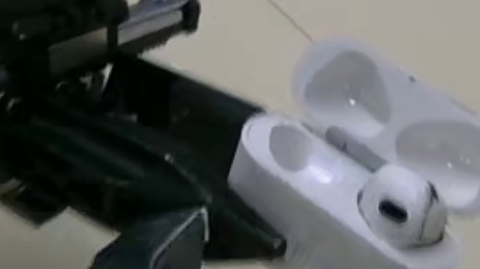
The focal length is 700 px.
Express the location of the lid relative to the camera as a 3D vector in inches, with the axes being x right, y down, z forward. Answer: (0.4, -0.4, 5.7)
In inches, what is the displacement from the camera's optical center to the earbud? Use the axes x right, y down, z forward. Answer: (0.6, 0.3, 4.8)
